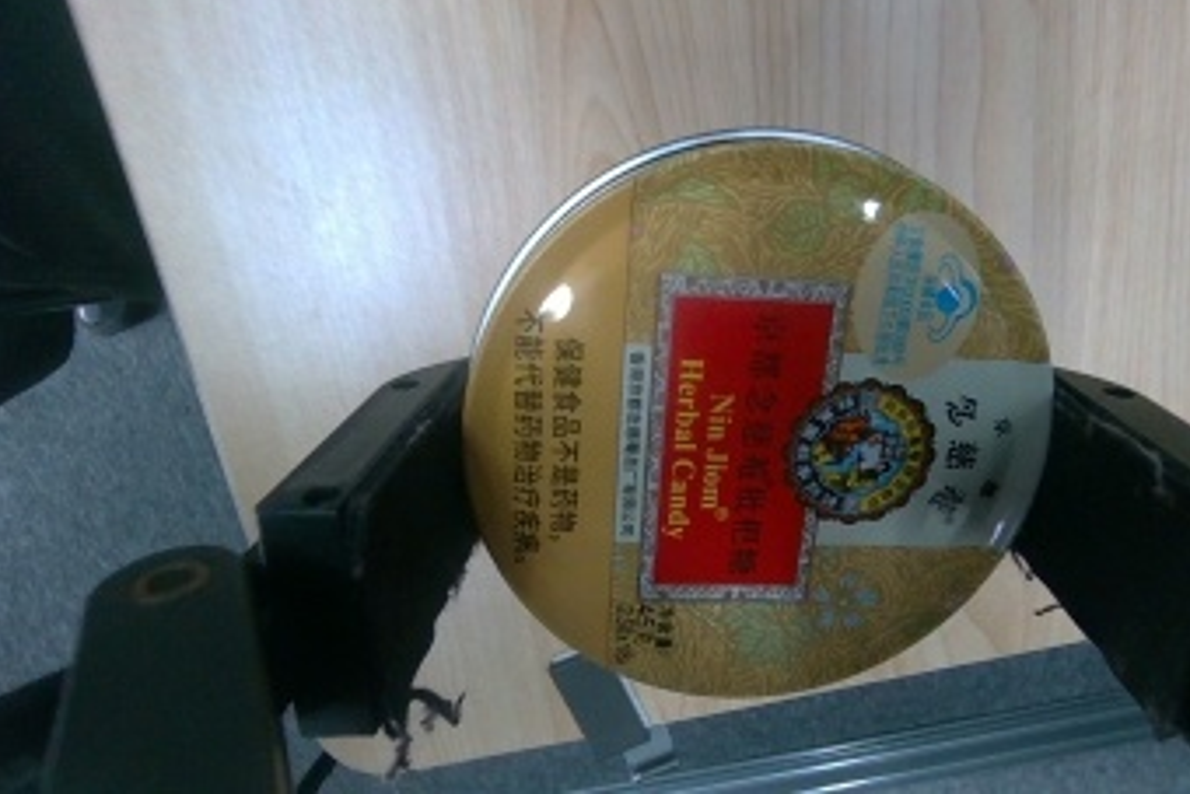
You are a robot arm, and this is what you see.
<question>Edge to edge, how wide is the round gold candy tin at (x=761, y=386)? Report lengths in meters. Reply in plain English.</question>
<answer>Edge to edge, the round gold candy tin at (x=761, y=386) spans 0.066 m.</answer>
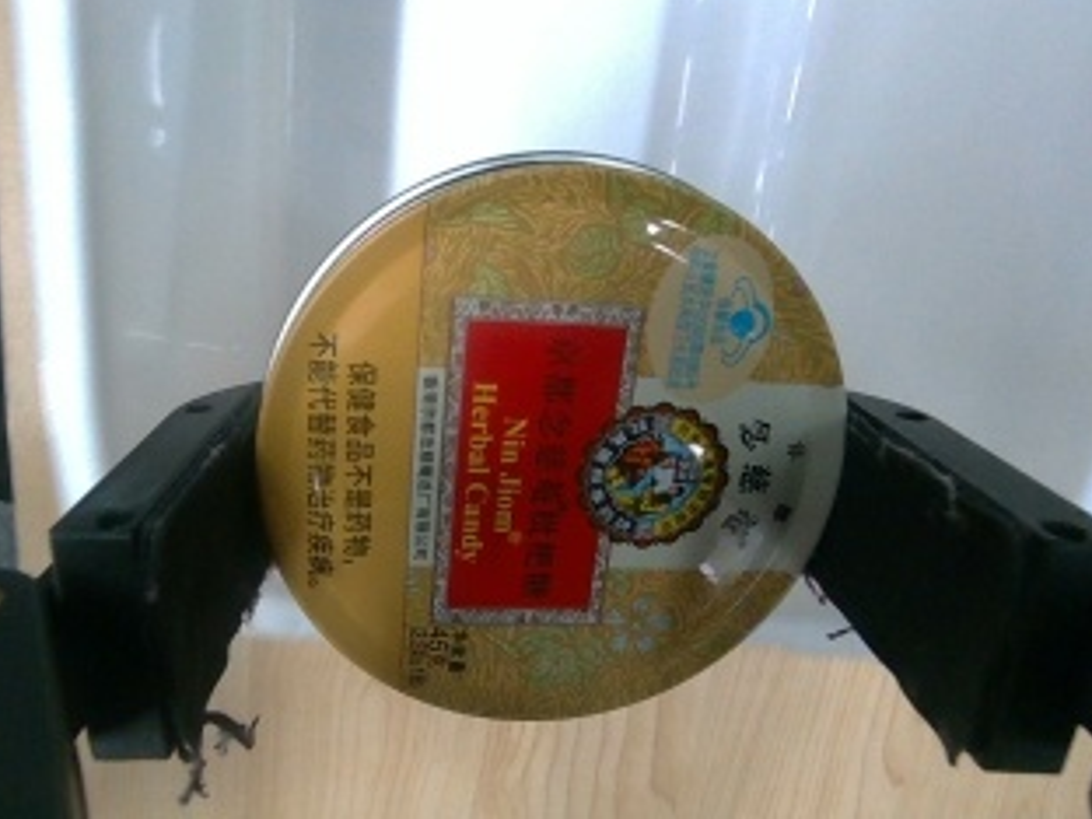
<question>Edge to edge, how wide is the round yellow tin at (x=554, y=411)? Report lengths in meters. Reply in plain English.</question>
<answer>Edge to edge, the round yellow tin at (x=554, y=411) spans 0.066 m.</answer>
